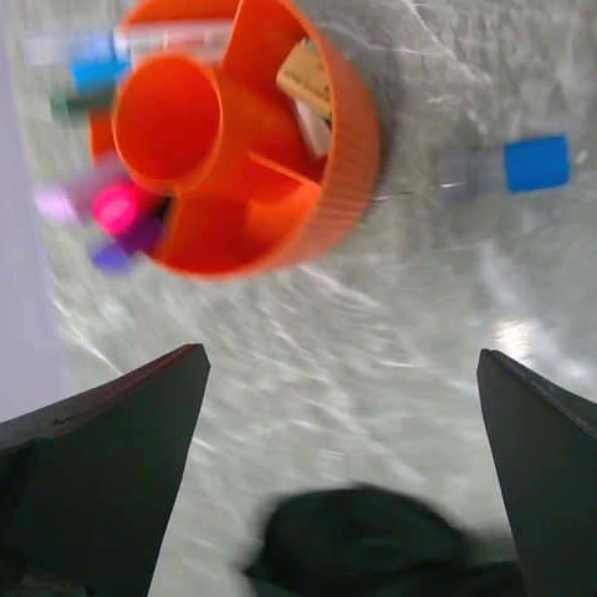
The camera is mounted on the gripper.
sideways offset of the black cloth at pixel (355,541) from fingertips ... 0.2 cm to the right
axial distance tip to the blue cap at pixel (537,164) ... 13.3 cm
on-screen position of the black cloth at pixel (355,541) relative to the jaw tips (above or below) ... below
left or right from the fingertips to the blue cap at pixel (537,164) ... right
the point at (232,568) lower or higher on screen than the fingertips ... lower
